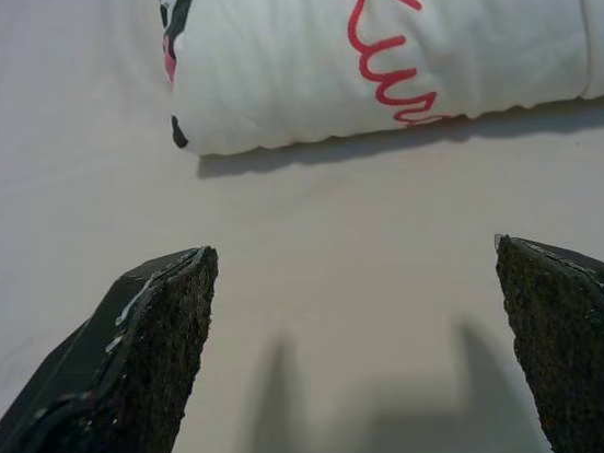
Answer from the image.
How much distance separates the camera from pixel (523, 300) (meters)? 0.092 m from the camera.
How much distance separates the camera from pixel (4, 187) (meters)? 0.308 m from the camera.
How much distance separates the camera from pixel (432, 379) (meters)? 0.165 m from the camera.
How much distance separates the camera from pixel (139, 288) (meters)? 0.076 m from the camera.
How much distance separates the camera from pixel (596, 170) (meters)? 0.180 m from the camera.
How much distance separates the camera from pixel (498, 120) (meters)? 0.205 m from the camera.
